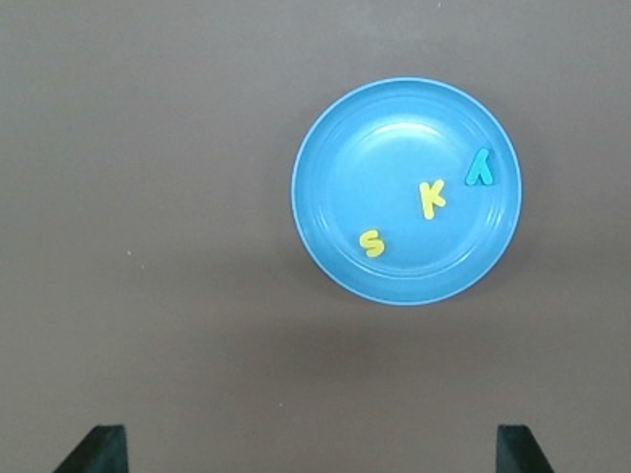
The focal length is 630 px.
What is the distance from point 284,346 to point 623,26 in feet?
1.36

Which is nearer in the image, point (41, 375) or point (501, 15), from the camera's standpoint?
point (501, 15)

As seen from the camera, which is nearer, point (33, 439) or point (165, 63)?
point (165, 63)

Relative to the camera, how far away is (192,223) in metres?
0.58

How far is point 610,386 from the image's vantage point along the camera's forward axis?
0.57m

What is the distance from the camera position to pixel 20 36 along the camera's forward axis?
56.6 centimetres

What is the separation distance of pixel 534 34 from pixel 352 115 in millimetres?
173

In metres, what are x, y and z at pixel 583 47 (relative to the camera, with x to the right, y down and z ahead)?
(0.233, -0.164, 0.520)

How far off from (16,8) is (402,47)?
0.35 meters

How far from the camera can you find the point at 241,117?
1.837 ft

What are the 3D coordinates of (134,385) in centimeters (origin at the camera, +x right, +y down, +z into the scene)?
(-17.2, 14.1, 61.5)

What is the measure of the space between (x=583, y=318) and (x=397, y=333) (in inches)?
6.71

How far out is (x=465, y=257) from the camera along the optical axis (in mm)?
547

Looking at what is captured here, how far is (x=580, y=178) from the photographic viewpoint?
1.772ft

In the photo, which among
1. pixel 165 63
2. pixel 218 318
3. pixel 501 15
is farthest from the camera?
pixel 218 318

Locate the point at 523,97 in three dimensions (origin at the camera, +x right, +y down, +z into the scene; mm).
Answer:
(183, -122, 533)

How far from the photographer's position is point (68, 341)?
614 mm

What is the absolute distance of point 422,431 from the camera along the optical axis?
23.45 inches

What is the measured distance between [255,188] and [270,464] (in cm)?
26.7

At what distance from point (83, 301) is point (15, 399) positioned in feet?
0.41

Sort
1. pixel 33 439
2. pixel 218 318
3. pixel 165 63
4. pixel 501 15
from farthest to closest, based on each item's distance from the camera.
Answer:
pixel 33 439 → pixel 218 318 → pixel 165 63 → pixel 501 15

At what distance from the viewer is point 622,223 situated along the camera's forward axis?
544mm

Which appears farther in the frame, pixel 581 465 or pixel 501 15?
pixel 581 465
